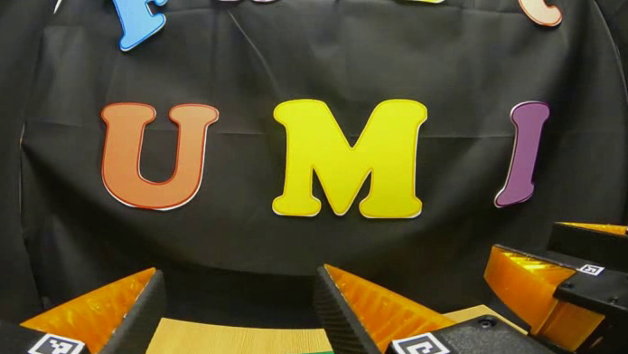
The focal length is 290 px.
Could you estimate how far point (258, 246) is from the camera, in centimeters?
60.1 cm from the camera.
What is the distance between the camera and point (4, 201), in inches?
About 16.4 in from the camera.
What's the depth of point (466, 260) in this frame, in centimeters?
65.0 cm.
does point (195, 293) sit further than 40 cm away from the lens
Yes
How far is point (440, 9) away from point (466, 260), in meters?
Roughly 0.689 m.
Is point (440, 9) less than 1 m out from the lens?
Yes
